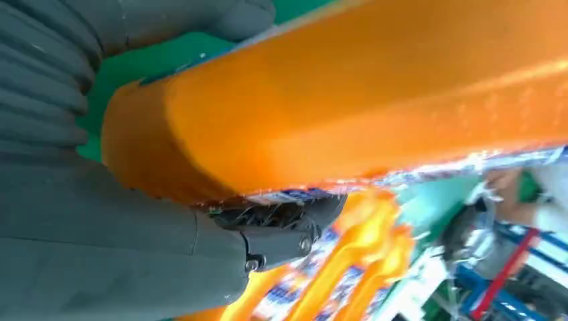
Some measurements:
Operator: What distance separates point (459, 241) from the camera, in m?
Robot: That's 0.709 metres.
